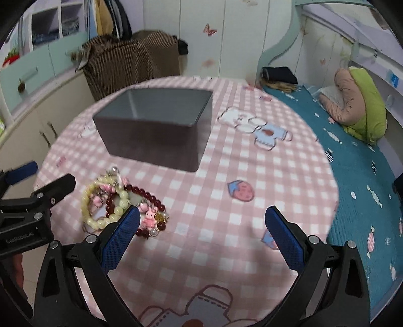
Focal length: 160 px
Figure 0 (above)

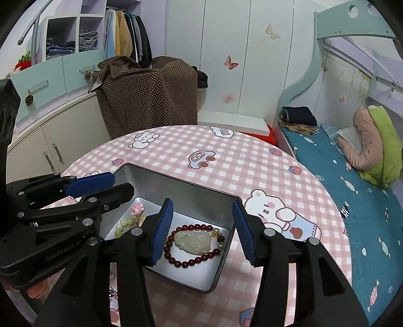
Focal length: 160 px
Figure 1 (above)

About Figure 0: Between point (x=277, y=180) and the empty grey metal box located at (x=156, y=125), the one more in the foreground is the empty grey metal box located at (x=156, y=125).
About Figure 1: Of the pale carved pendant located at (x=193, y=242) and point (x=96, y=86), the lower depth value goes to the pale carved pendant located at (x=193, y=242).
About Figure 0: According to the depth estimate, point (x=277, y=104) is thirteen inches from the camera.
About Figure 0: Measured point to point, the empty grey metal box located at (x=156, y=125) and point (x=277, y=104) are twelve inches apart.
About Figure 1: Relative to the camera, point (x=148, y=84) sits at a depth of twenty-six inches.
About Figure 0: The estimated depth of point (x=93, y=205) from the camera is six inches.
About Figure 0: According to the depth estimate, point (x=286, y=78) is forty-one inches from the camera.
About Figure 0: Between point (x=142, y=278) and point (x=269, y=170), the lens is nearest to point (x=142, y=278).
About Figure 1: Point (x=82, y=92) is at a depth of twenty-seven inches.
